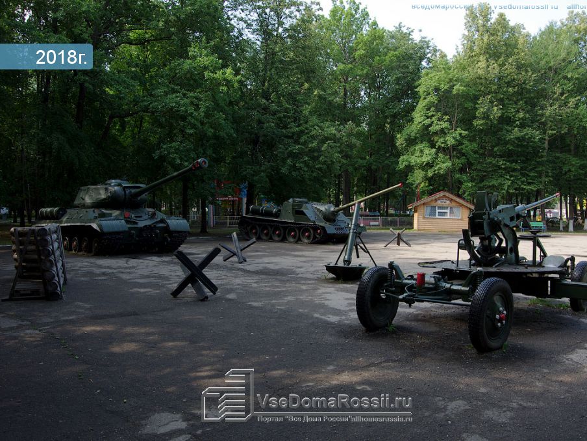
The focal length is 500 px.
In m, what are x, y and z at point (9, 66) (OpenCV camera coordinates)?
(-11.63, -6.32, 20.95)

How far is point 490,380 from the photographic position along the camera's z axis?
476cm

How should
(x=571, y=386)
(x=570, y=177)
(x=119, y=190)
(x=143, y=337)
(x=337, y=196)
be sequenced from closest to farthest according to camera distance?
(x=571, y=386)
(x=143, y=337)
(x=119, y=190)
(x=570, y=177)
(x=337, y=196)

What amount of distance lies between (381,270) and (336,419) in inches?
110

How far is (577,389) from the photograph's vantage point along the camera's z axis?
178 inches

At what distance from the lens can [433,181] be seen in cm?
4019

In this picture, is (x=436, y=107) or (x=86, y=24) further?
(x=436, y=107)

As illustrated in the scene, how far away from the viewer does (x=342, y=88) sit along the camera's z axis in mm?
42531

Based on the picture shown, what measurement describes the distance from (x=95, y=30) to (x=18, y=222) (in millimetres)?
26240

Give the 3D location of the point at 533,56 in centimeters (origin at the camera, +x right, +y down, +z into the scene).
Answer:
(1933, -1316, 4011)

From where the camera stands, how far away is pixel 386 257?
54.1 ft

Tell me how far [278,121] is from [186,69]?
7309mm

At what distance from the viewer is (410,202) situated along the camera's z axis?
2806 inches

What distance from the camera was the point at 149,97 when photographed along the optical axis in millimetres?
24280

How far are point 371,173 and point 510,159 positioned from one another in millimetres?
13819

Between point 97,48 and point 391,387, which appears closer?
point 391,387

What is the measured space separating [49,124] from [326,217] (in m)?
13.3

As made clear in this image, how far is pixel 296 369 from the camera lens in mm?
5118

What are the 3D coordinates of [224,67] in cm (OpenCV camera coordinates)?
(-387, -855, 2839)

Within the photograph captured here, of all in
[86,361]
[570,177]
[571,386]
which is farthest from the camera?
[570,177]

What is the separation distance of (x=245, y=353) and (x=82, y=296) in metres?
5.01

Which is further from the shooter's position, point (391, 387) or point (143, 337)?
point (143, 337)

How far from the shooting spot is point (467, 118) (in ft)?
130
